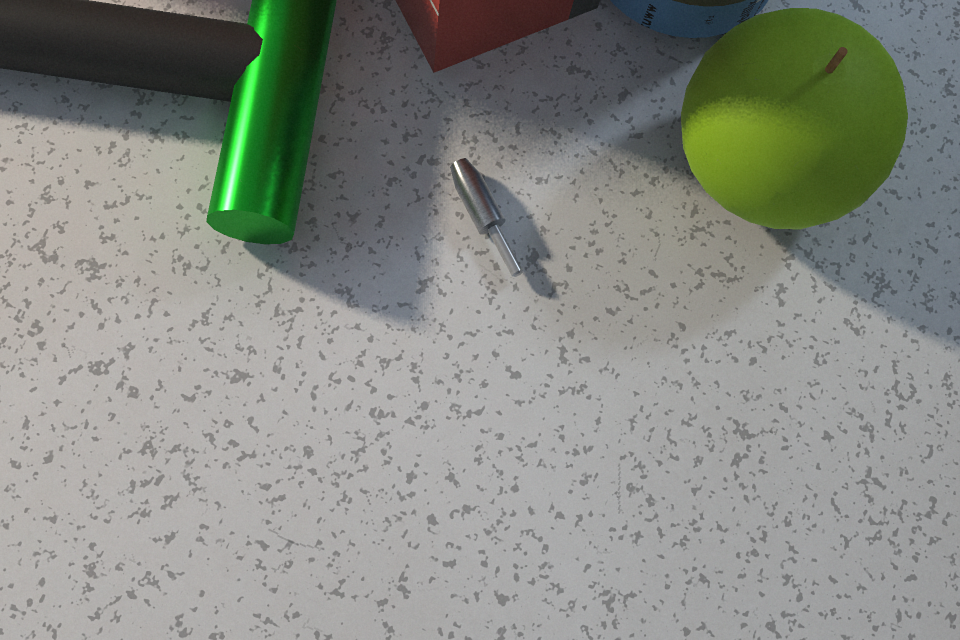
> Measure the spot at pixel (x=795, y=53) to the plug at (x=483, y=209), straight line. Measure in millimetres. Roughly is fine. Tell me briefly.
approx 104 millimeters
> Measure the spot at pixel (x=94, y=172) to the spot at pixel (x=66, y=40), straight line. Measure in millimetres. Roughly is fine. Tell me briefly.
approx 41 millimeters
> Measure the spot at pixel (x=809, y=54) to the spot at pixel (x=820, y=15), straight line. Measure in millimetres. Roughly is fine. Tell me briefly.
approx 18 millimeters
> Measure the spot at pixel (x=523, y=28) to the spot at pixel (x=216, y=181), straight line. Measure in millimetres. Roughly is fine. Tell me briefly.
approx 116 millimeters
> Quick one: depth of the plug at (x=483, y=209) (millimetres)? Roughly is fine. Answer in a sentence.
The camera is 354 millimeters from the plug at (x=483, y=209).
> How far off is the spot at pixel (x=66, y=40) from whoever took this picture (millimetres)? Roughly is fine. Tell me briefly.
Roughly 344 millimeters from the viewpoint.
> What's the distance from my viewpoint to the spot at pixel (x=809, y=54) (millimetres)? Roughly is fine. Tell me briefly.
319 millimeters, roughly.
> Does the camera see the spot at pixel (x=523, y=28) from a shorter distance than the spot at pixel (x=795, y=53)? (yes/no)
no
